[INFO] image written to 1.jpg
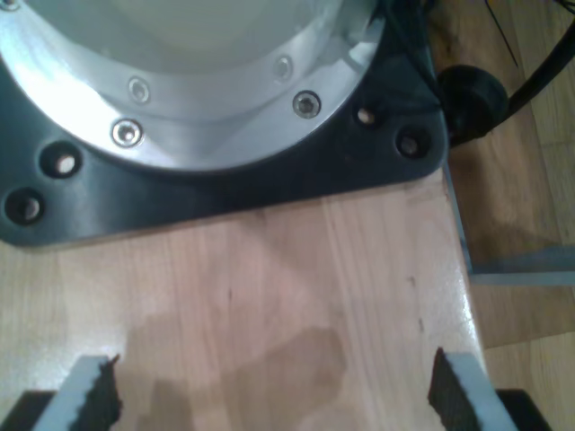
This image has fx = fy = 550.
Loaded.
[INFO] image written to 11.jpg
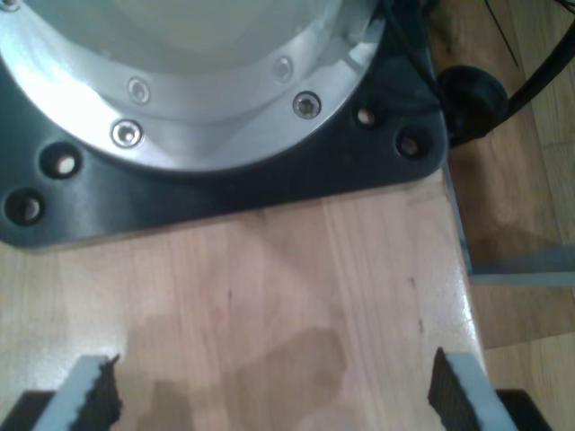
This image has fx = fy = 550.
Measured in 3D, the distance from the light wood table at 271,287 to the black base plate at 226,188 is 39 mm.
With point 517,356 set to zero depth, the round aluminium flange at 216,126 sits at -762 mm.
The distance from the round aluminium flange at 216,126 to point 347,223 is 65 mm.
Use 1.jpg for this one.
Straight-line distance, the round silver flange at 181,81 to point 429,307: 115 mm.
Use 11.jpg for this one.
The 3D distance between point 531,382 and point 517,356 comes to 46 mm.
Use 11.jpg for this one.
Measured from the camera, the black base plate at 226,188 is 158 mm away.
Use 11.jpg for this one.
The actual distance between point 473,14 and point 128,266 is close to 1018 mm.
